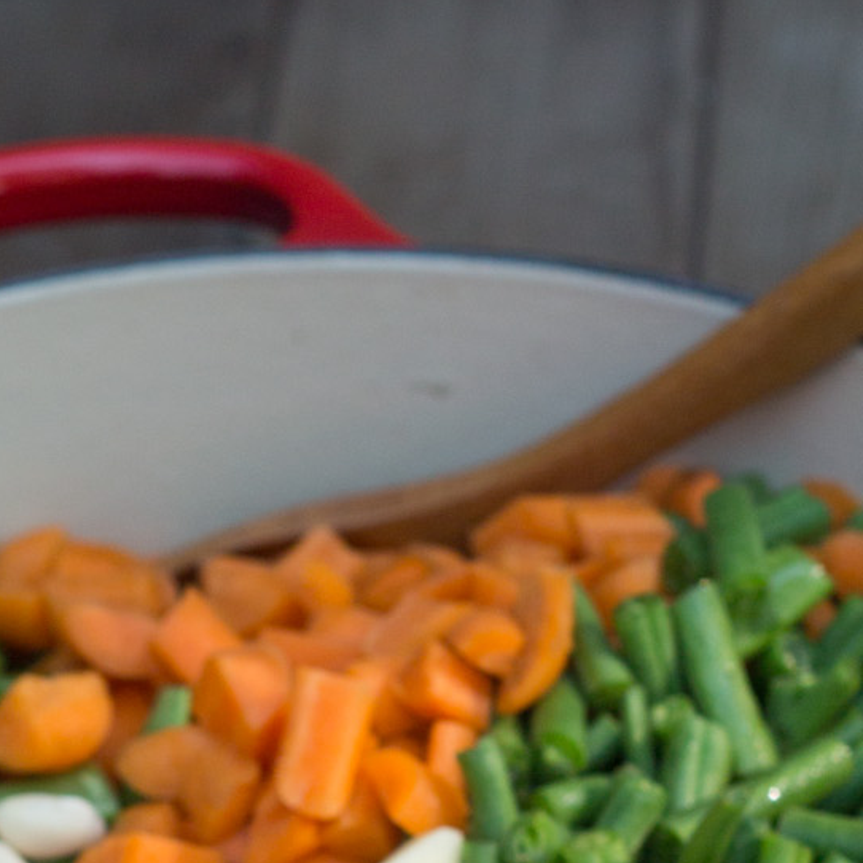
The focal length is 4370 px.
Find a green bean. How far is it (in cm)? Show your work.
Position in the image: (720, 677)
Edge pixels: (685, 594), (760, 771)
Size in pixels = √((760 − 685)² + (771 − 594)²) = 192 px
True size ≈ 3.0 cm
Distance = focal length × true size ÷ size in pixels = 4370 × 3.0 ÷ 192 = 68.3 cm
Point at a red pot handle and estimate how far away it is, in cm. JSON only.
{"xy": [48, 198], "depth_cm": 74.1}
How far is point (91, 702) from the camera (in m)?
0.709
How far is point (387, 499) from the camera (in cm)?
74.3
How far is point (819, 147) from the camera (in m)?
0.933
